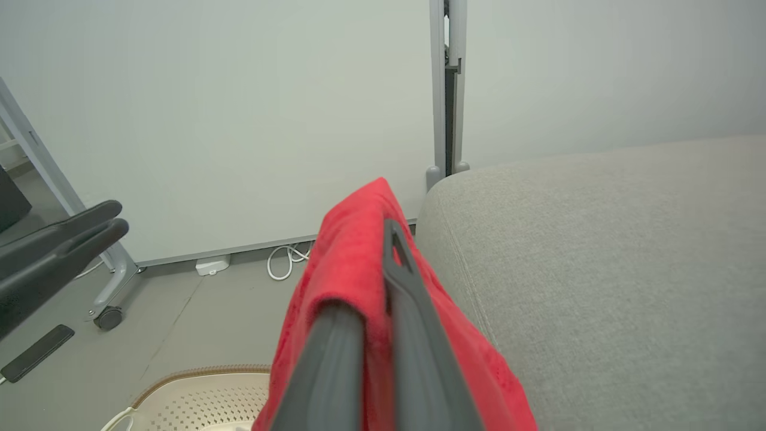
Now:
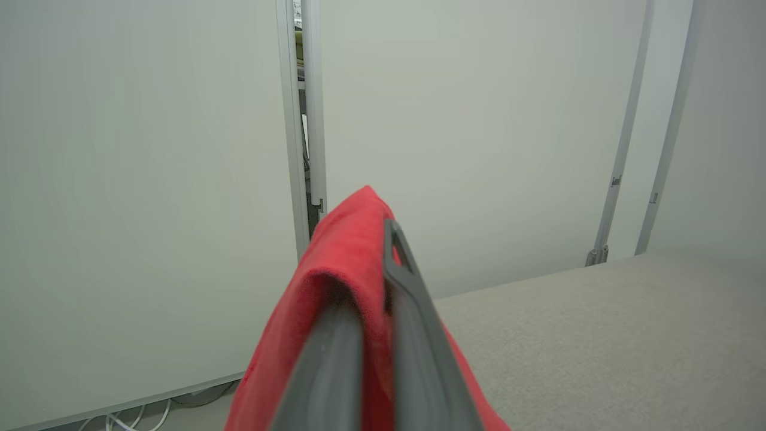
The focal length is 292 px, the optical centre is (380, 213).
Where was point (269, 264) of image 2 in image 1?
[409, 126]
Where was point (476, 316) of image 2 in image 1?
[633, 157]
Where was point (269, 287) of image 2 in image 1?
[408, 149]
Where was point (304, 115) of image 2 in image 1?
out of view
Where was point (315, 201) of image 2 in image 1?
[453, 62]
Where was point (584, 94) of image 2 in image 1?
out of view
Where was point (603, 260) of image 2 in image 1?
out of view
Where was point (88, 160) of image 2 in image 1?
[269, 24]
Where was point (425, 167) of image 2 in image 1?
[578, 14]
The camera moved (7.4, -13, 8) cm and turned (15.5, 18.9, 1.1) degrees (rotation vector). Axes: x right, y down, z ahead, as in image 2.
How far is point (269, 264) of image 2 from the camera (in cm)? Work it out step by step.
In image 1: (409, 126)
Lens distortion: small
With the camera's turn undone = (409, 126) rotated by (-15.5, -18.9, -1.1) degrees = (311, 208)
Disparity in y = 208 − 264 = -56 px
Pixels from centre = 208 − 213 = -5 px
Depth = (focal length × move down − pixels from centre × move ahead) / disparity = (292 × (-13) − (-5) × 8) / (-56) = (-3796 − (-40)) / (-56) = -3756 / (-56) = 67.1 cm
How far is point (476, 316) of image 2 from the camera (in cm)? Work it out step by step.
In image 1: (633, 157)
Lens distortion: too large to triangulate
Depth by eye ≈ 48.8 cm
